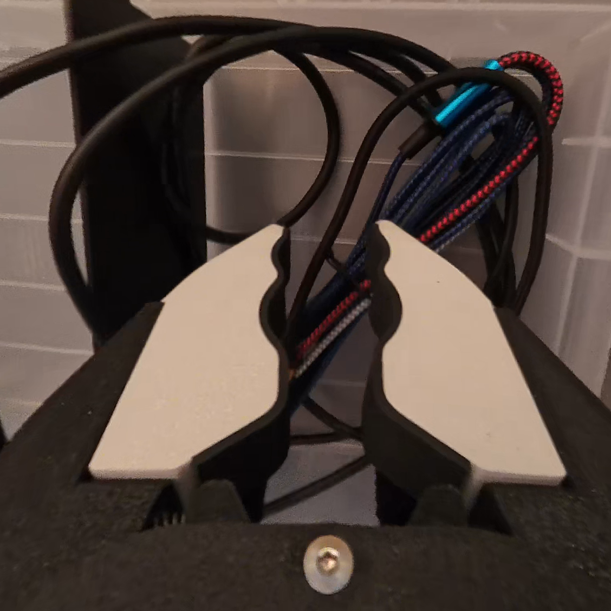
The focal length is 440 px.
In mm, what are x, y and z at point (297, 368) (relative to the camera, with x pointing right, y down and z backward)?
(-2, 23, -174)

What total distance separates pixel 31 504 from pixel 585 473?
3.03 inches

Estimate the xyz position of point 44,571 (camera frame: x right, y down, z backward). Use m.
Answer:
(-0.030, 0.031, -0.058)

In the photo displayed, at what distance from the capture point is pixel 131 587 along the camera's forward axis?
52mm

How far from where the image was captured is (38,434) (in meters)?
0.072

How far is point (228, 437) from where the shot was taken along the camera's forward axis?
0.070m

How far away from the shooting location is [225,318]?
9.2 cm

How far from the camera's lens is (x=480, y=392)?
0.075 m

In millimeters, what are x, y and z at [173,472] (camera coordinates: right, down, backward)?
(-18, 23, -67)

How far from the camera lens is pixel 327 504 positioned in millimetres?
203

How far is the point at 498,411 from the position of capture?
0.237ft

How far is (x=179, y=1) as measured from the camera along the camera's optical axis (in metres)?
0.120

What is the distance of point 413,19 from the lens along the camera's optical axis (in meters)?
0.116

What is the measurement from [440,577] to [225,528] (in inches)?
1.00
